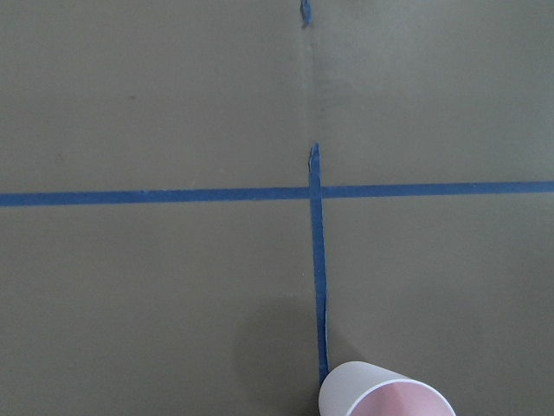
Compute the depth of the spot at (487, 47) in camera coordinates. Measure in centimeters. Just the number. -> 37.0
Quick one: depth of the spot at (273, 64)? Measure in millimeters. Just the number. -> 337
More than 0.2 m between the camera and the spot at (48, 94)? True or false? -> true
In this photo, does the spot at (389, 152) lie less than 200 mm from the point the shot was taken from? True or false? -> false
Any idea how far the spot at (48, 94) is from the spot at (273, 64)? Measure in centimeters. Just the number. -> 17.7
